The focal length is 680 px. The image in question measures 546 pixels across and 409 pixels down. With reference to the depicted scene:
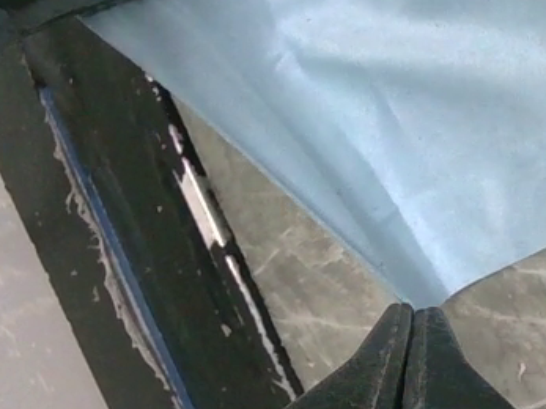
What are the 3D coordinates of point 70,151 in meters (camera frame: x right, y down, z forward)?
(-0.081, -0.021, 0.312)

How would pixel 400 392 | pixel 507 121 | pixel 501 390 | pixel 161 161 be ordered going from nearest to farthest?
1. pixel 400 392
2. pixel 507 121
3. pixel 501 390
4. pixel 161 161

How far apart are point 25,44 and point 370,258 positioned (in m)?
0.186

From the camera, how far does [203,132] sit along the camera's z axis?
0.260 metres

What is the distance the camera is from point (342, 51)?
7.76 inches

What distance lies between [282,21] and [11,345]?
0.846ft

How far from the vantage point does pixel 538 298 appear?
0.179 meters

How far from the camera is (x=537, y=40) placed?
0.535 ft

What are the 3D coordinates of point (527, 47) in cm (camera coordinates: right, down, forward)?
(6.4, -4.0, 16.5)

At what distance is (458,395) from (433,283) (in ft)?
0.376

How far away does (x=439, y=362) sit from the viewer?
101 mm

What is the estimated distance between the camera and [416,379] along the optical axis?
95 millimetres

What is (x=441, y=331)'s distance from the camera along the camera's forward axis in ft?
0.394

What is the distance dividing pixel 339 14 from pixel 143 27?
5.2cm

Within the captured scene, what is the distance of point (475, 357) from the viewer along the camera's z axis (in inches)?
7.74

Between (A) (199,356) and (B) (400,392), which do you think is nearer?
(B) (400,392)

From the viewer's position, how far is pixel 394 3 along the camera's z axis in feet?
0.618

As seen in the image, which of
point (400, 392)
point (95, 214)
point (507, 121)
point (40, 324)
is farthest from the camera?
point (40, 324)

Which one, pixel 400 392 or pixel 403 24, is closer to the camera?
pixel 400 392

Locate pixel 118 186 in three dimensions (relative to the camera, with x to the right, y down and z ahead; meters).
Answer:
(-0.059, -0.007, 0.299)

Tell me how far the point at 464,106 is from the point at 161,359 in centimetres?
17.8

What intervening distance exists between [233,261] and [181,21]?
0.098m

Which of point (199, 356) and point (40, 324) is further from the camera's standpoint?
point (40, 324)
